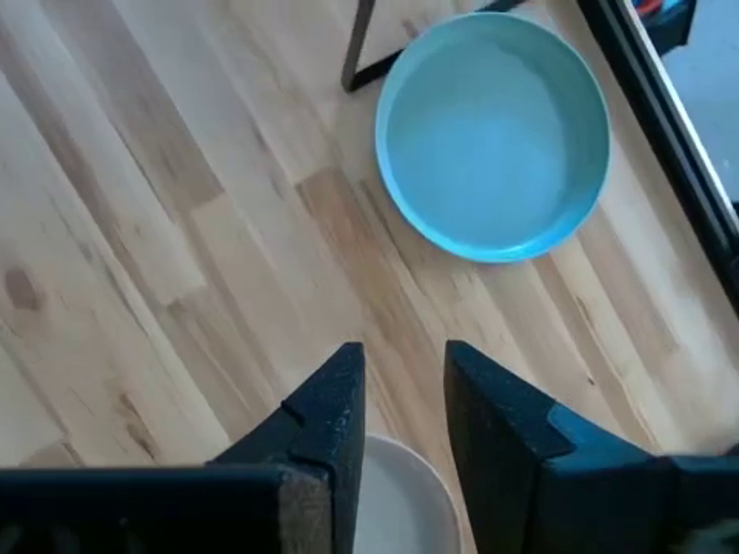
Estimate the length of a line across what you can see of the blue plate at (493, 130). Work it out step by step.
True size ≈ 18.3 cm
Edge pixels: (376, 137), (608, 137)
Size in the image = 608 - 376 = 232 px
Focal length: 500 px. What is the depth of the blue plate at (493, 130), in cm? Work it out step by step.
Depth = focal length * true size / size in the image = 500 * 18.3 / 232 = 39.4 cm
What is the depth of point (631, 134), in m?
0.411
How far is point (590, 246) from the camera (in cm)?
40.6
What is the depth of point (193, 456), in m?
0.358
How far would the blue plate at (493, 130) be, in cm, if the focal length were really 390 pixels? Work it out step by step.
Depth = focal length * true size / size in the image = 390 * 18.3 / 232 = 30.8 cm
